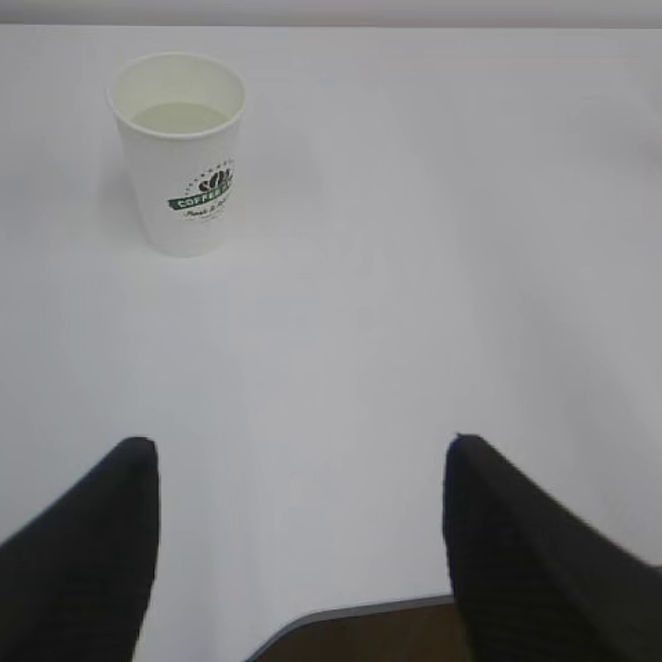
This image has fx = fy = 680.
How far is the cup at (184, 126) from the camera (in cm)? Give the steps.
True size ≈ 13.2 cm
Edges: (164, 52), (218, 245)
Size in pixels = √((218 − 164)² + (245 − 52)²) = 200 px
Depth = focal length × true size / size in pixels = 680 × 13.2 / 200 = 44.9 cm
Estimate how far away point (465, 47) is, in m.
0.71
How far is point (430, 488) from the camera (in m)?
0.39
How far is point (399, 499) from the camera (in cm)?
38.5
